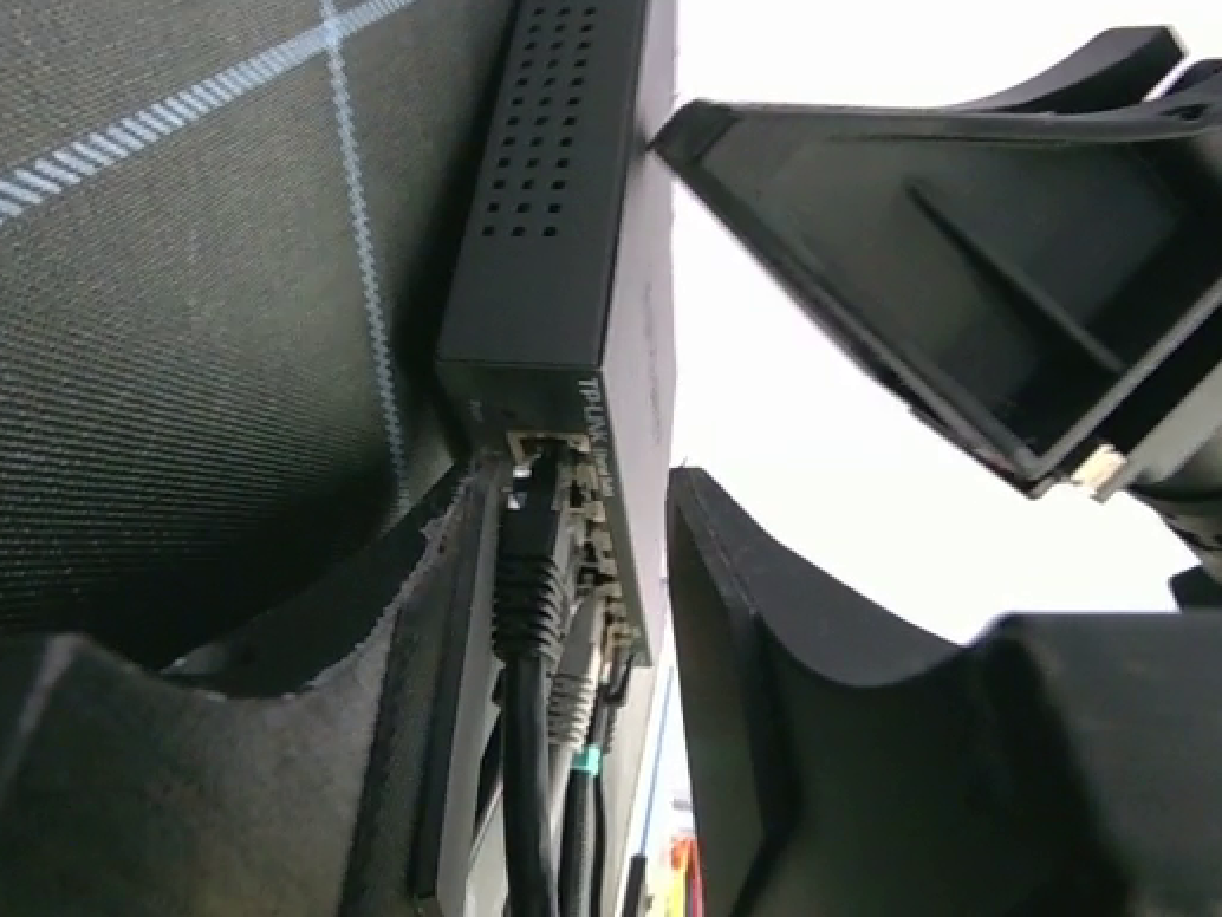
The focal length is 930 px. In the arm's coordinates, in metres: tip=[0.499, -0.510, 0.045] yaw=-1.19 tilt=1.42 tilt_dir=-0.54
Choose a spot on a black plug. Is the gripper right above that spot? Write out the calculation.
Black plug: pixel (528, 554)
Spot straight below the gripper: (569, 467)
Error right in the picture ≈ -0.014 m
Error up in the picture ≈ -0.010 m
Picture right, in the arm's axes = (cos(yaw), sin(yaw)) = (cos(-1.19), sin(-1.19)) = (0.372, -0.928)
Picture up, in the arm's axes = (-sin(yaw), cos(yaw)) = (0.928, 0.372)
Move = error right * picture right + error up * picture up = -0.014 * (0.372, -0.928) + (-0.010) * (0.928, 0.372) = (-0.014, 0.009) m
Goal = tip + move = (0.499, -0.510) + (-0.014, 0.009) = (0.485, -0.501) m
Distance to move = sqrt((-0.014)^2 + 0.009^2) = 0.017 m
Lined up (within 0.02 m)? 0.017 < 0.02, so yes
